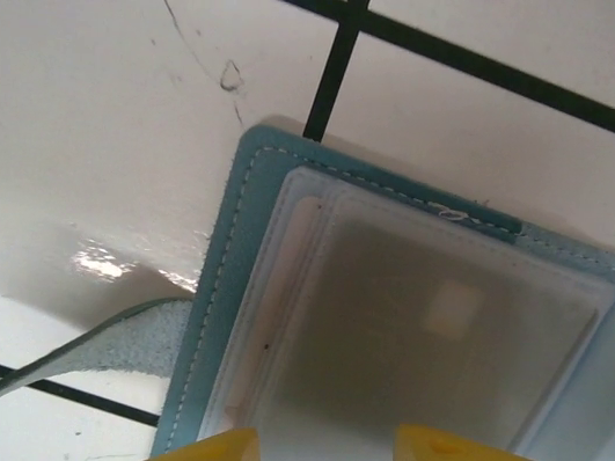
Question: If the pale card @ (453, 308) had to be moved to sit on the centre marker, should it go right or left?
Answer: left

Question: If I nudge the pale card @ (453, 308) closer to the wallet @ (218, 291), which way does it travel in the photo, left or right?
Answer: left

